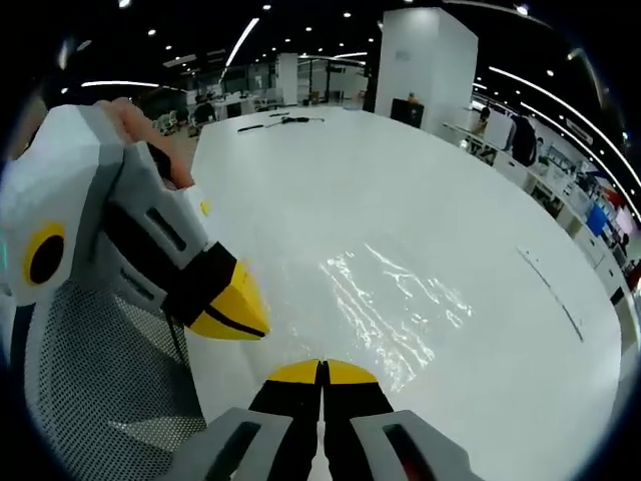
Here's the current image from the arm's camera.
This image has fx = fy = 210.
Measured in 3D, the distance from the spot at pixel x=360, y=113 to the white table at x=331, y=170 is 43 inches.
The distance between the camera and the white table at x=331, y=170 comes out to 18 inches.
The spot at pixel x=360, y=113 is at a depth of 47 inches.
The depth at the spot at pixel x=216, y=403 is 6 inches.
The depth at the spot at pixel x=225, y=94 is 142 inches.
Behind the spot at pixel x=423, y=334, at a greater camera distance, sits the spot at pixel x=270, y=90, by 151 inches.
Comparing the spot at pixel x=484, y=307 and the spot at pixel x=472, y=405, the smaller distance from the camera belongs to the spot at pixel x=472, y=405.
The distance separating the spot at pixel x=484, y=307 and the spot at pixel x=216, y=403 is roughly 13 inches.
